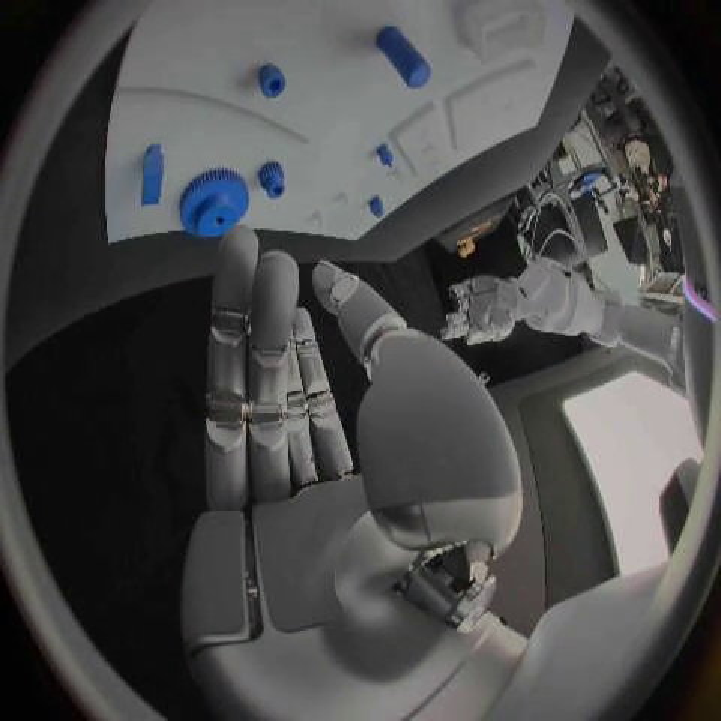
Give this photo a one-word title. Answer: Robotics
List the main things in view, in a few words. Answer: Two robot hands, blue parts, pale work surface, cables
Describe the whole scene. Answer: A grey robotic hand reaches toward a pale surface with several blue parts on it, including a large toothed gear and a cylinder. Another robot hand and arm are visible on the right. Behind them is a cluttered area with cables and equipment.
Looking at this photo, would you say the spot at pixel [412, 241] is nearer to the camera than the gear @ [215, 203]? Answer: no
